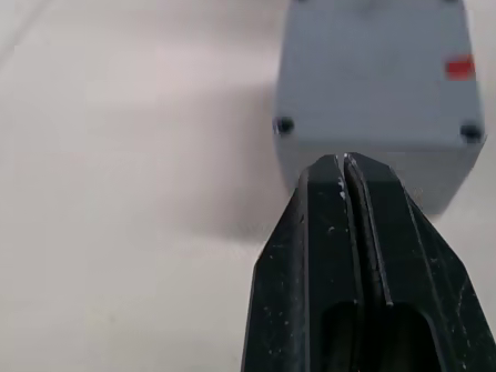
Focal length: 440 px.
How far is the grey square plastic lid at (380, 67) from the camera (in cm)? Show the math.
Actual span ≈ 6.0 cm
Opposite edges: (281, 65), (447, 69)
Span in pixels = √((447 − 281)² + (69 − 65)²) = 166 px
Depth = focal length × actual span ÷ span in pixels = 440 × 6.0 ÷ 166 = 15.9 cm
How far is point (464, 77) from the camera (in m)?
0.155
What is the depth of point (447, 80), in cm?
15.4
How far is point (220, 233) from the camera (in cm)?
19.0
